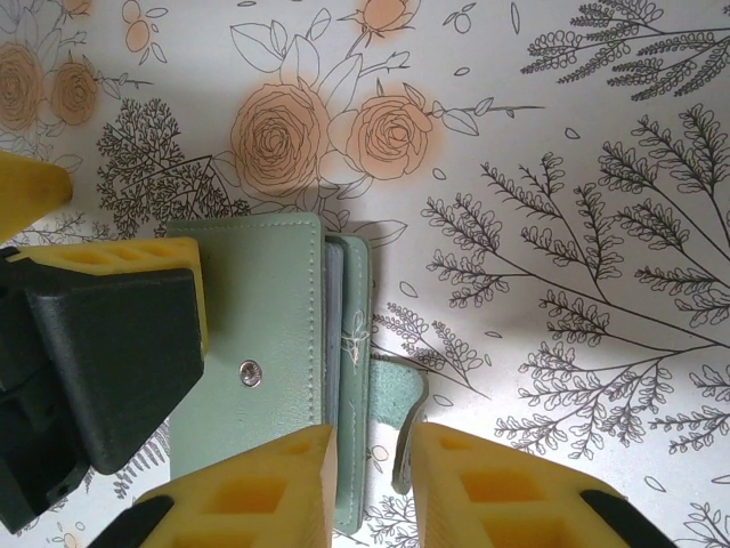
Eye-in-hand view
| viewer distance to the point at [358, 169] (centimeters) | 14.5 |
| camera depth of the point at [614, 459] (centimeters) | 12.4 |
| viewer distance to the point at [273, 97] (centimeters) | 15.4 |
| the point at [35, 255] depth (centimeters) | 10.1 |
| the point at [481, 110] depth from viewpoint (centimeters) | 12.8 |
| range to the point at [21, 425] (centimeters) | 9.9 |
